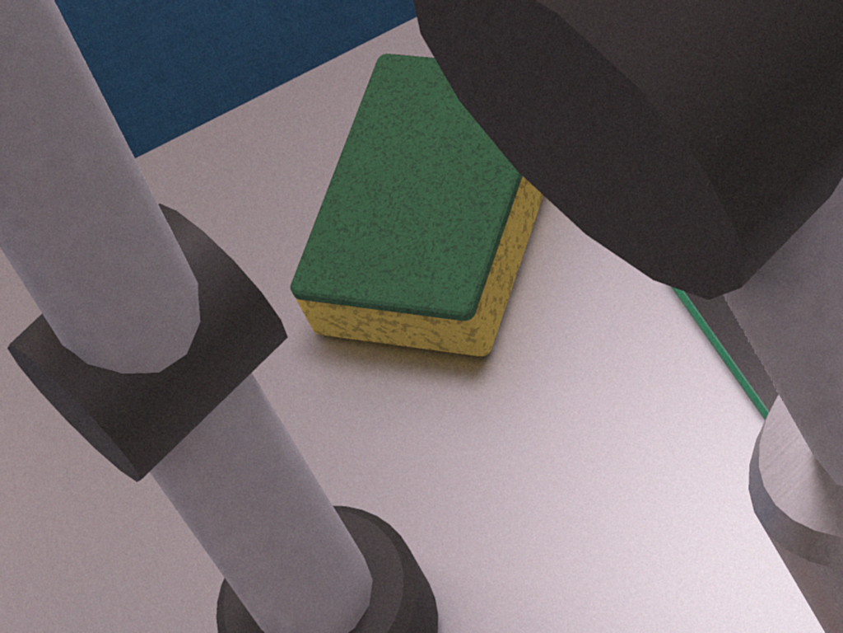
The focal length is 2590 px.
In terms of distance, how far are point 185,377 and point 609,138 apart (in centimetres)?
43.8

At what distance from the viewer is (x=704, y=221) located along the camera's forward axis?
0.996ft

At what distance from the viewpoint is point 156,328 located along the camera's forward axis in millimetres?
713

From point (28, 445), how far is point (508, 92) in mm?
700

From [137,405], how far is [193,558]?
0.231 m

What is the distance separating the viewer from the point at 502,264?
963 mm

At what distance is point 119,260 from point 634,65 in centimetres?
40.4

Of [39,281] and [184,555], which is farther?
[184,555]

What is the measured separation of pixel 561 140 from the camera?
32.0cm

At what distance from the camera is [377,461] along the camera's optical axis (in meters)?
0.952

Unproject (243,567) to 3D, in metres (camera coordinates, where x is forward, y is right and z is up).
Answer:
(0.828, -0.057, -0.080)

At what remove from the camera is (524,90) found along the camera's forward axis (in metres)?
0.317

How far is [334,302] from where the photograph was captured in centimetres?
96.1

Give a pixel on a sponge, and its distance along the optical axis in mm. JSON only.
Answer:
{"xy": [416, 222], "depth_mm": 967}

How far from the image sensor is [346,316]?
0.968 meters

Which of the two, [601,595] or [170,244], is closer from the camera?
[170,244]

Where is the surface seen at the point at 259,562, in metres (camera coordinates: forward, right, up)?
(0.825, -0.052, -0.078)

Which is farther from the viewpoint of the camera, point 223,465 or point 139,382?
point 223,465
